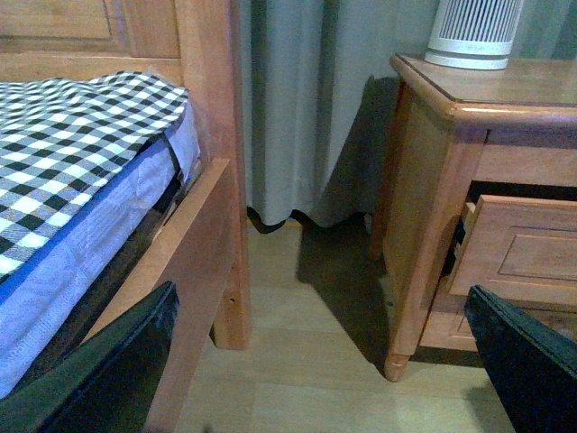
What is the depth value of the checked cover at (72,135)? I'd say 26.8 cm.
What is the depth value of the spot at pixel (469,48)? I'd say 57.0 cm.
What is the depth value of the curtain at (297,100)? I'd say 83.3 cm.
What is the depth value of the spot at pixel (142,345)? I'd say 8.2 cm.
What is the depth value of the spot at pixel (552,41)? I'd say 71.2 cm.
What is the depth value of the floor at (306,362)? I'd say 66.6 cm.
